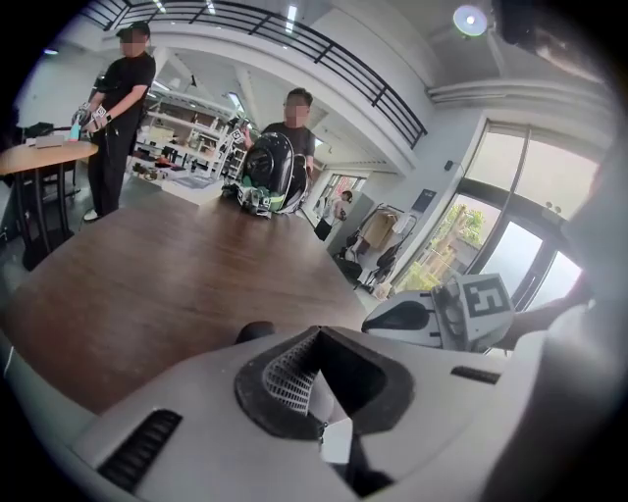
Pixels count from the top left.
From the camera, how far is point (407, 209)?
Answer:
~2.571 m
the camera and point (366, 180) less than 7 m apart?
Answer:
yes
